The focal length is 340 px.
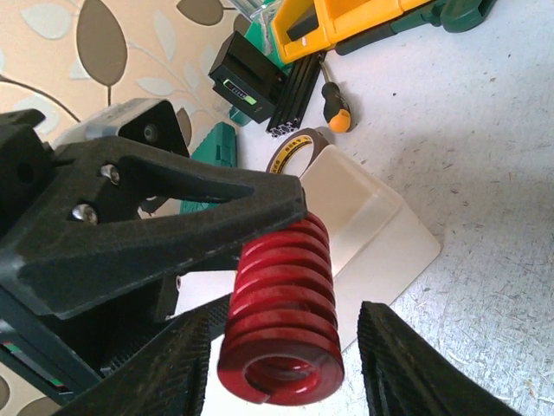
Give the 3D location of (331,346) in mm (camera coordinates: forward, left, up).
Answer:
(77, -13, -32)

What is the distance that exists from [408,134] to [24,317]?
319mm

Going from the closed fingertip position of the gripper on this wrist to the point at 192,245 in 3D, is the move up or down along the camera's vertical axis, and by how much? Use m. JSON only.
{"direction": "up", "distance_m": 0.022}

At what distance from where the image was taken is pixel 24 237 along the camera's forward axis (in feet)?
0.271

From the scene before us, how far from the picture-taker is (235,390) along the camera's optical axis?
8.4cm

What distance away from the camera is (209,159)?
57.8 cm

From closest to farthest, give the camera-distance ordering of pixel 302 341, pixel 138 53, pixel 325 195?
pixel 302 341 → pixel 325 195 → pixel 138 53

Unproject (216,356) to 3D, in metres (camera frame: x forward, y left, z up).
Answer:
(0.391, 0.067, -0.175)

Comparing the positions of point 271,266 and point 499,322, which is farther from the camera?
point 499,322

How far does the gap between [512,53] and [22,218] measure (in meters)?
0.348

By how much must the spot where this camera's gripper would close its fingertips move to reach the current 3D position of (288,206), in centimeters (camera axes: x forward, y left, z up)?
(0.5, -0.3, 3.3)

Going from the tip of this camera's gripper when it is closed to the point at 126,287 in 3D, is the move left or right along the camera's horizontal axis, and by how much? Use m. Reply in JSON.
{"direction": "left", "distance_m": 0.042}

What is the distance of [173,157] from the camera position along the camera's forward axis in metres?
0.120

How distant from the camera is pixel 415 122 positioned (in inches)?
12.63

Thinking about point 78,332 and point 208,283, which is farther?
point 208,283

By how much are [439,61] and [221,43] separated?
0.520 meters

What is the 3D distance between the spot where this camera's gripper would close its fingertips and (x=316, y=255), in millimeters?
22

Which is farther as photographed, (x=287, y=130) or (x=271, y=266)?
(x=287, y=130)

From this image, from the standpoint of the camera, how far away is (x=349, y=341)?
261 millimetres

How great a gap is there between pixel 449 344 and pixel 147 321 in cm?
18.8

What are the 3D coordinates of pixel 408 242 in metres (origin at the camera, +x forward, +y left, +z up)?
(0.223, -0.089, -0.024)

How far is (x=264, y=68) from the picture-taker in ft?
1.825

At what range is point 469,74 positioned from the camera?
29.7 centimetres

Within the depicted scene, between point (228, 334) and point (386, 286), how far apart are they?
0.185 m

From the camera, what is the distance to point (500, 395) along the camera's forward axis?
182 millimetres

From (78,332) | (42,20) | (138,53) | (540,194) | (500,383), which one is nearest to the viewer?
(78,332)

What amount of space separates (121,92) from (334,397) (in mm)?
614
